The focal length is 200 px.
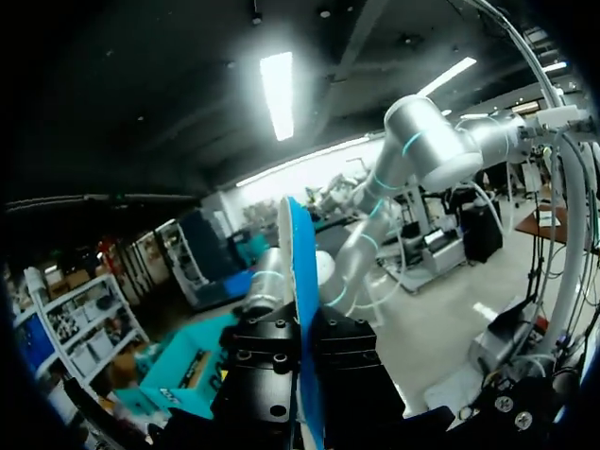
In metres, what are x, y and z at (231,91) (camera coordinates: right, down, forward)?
(-1.026, -1.996, 2.364)

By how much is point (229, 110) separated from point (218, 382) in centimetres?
367.9

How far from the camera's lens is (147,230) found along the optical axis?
12.864 ft

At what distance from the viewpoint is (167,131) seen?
8.079ft

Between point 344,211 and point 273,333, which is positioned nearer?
point 273,333

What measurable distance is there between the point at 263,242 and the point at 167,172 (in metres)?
3.518

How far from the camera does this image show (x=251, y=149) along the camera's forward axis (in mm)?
4973

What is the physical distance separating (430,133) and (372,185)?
0.726 ft

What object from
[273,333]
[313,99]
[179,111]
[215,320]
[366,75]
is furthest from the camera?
[313,99]

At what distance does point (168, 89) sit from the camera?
1.713 m

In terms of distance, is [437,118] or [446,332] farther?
[446,332]

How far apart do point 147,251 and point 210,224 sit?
3480 millimetres

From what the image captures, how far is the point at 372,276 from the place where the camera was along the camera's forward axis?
2322 mm

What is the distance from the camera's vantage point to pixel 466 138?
0.242m

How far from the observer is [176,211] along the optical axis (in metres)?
5.213

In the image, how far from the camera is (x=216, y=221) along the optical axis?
1.920 meters

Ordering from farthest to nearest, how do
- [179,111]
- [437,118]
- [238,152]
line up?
[238,152] → [179,111] → [437,118]

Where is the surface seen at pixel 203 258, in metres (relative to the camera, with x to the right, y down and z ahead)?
(-0.967, 0.328, 1.817)

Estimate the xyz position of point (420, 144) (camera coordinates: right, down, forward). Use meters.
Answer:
(0.200, -0.138, 0.272)

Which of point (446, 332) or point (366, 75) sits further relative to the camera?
point (366, 75)

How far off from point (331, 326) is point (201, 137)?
14.131 ft

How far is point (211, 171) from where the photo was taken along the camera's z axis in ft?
17.574

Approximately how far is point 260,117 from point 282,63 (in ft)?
7.817
